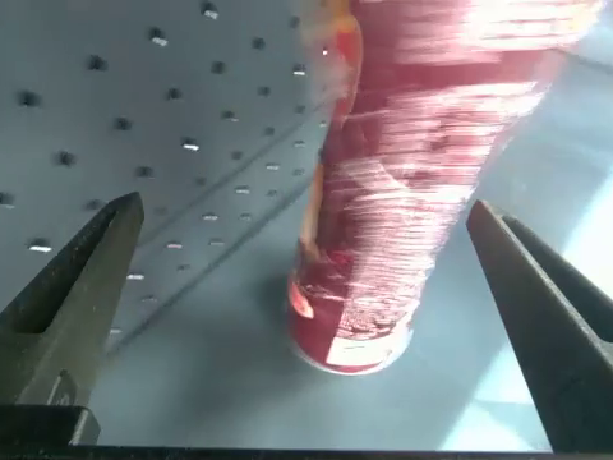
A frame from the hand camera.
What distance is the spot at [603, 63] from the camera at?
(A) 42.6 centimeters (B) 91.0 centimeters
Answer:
(A)
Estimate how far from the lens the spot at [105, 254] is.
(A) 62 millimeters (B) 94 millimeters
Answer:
(B)
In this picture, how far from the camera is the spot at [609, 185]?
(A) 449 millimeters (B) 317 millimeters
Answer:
(B)
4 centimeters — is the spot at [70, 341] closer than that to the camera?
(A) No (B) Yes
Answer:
(A)
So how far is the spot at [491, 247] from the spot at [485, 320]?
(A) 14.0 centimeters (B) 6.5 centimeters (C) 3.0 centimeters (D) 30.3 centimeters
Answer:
(A)
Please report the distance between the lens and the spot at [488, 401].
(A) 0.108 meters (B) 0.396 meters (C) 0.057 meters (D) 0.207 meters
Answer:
(D)
